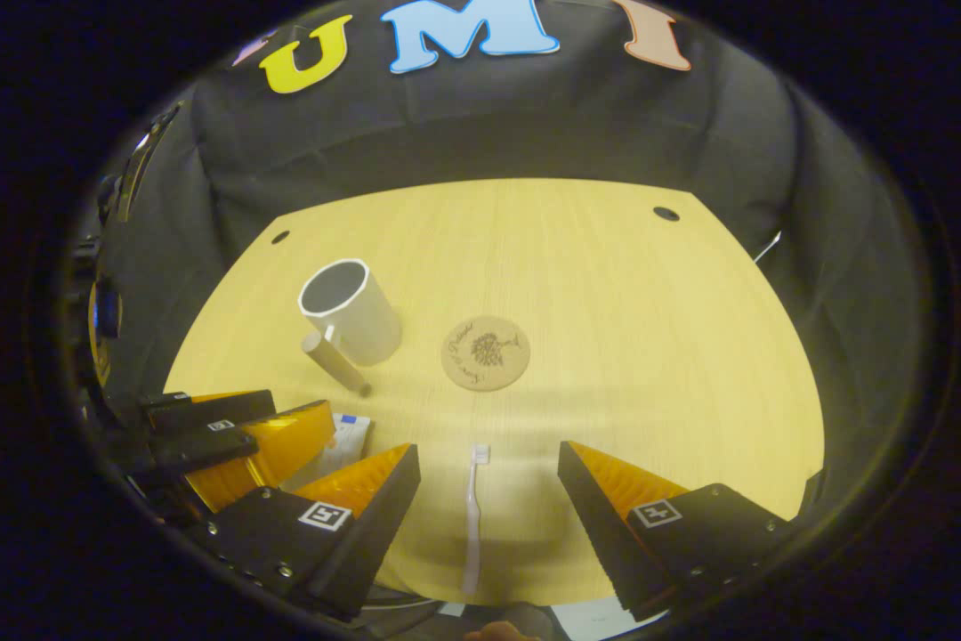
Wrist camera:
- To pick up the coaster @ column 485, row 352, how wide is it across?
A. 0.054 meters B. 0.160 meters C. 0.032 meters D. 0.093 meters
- D
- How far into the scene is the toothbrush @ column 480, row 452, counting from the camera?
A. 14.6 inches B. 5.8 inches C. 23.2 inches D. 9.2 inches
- D
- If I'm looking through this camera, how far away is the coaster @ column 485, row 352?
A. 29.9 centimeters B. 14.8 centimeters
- A
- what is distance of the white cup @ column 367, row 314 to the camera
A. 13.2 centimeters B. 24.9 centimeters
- B
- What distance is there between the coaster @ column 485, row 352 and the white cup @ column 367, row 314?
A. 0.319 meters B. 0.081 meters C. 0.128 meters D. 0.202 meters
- C
